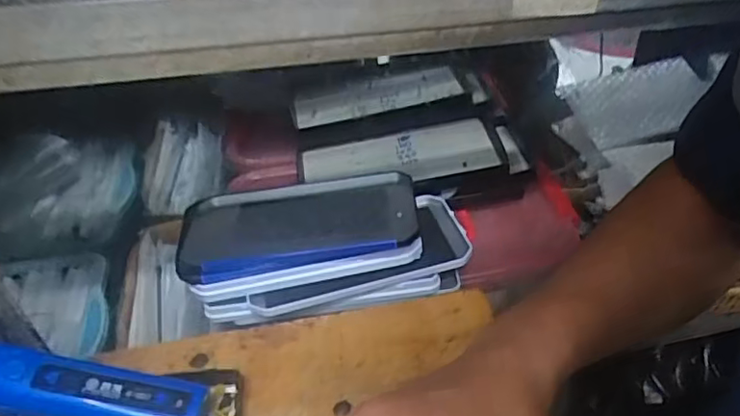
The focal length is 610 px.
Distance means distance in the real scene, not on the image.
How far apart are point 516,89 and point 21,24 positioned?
51.5cm

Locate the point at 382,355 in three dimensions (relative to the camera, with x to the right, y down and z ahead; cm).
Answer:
(1.0, 10.1, 41.1)

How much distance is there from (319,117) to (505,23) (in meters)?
0.324

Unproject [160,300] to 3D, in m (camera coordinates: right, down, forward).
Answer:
(-0.197, 0.091, 0.607)

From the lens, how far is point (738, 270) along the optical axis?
1.223ft

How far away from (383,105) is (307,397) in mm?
353

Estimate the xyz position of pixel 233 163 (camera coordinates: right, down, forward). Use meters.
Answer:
(-0.133, -0.043, 0.642)

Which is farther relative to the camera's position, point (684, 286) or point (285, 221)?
point (285, 221)

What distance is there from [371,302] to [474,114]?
0.250m

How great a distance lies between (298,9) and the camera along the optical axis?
1.028 ft

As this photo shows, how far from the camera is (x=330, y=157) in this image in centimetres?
61.5

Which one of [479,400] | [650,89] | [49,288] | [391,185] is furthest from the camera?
[650,89]

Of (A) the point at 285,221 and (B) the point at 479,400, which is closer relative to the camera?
(B) the point at 479,400

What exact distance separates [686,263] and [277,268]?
11.16 inches

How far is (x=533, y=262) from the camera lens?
50.3 cm

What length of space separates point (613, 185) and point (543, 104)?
0.472 ft

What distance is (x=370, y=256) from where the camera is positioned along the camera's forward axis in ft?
1.504

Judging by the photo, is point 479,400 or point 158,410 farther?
point 158,410

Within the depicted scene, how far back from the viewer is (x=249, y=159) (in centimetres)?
64.2

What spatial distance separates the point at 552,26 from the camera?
336 millimetres

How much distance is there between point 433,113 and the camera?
2.020 ft

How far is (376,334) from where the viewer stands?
425 millimetres

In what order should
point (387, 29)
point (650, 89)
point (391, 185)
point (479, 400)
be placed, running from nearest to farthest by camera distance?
point (479, 400) → point (387, 29) → point (391, 185) → point (650, 89)
